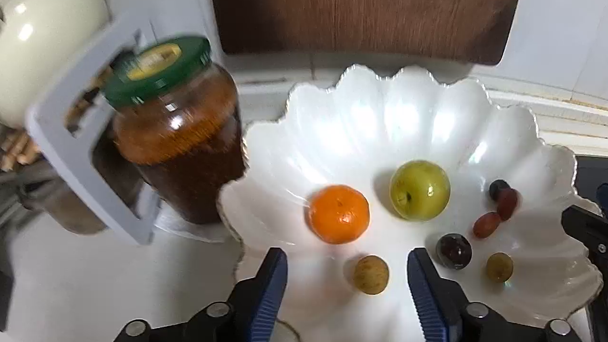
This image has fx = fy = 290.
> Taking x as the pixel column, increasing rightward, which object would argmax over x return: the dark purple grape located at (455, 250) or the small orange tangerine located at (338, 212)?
the dark purple grape
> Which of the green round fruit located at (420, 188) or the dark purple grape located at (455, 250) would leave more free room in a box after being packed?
the dark purple grape
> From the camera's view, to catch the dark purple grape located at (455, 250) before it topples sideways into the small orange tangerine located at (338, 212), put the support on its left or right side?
left
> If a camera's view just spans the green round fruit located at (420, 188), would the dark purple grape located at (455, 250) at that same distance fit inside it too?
yes
